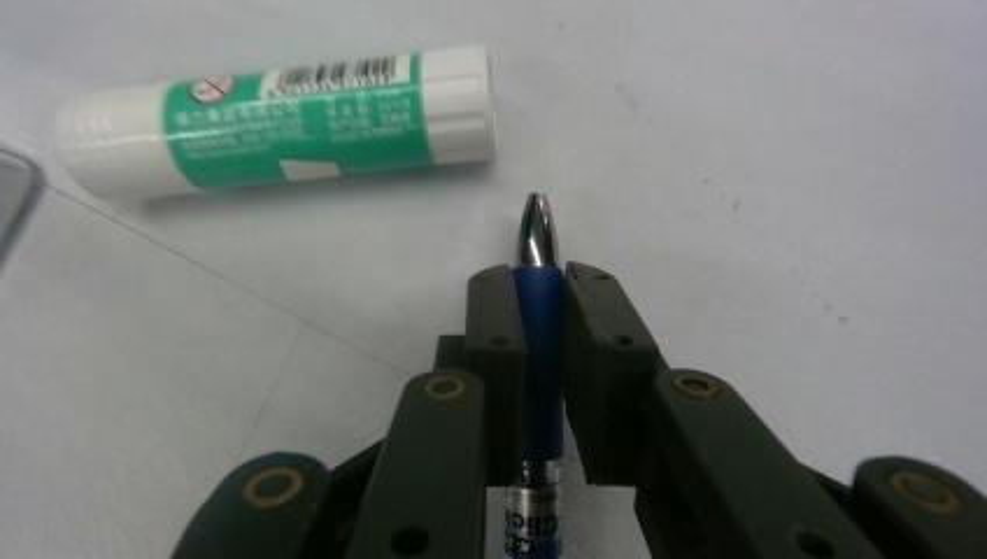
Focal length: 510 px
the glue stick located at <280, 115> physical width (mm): 24
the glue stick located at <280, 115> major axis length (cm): 10
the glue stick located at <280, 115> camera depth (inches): 4
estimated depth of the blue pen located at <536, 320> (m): 0.09
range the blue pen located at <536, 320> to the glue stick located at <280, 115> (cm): 7
